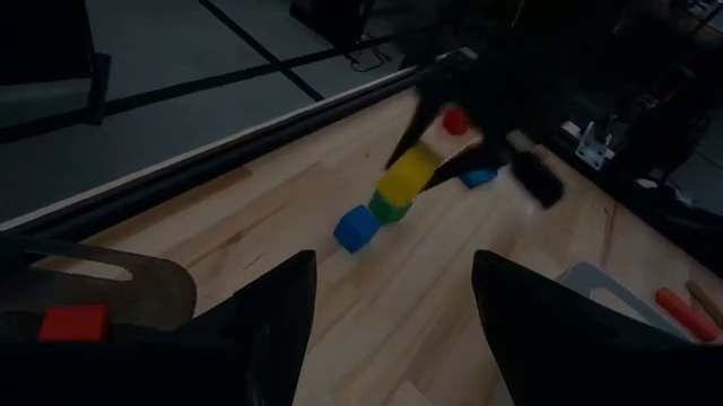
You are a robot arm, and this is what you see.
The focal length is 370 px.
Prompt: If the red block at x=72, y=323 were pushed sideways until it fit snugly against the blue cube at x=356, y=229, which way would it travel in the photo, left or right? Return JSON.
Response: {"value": "right"}

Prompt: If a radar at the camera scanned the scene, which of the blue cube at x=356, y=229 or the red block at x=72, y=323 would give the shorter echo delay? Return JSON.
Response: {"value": "the red block"}

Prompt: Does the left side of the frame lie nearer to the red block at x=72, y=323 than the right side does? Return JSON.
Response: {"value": "yes"}

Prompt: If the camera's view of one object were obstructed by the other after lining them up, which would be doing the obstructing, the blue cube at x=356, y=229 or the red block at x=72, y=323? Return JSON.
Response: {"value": "the red block"}

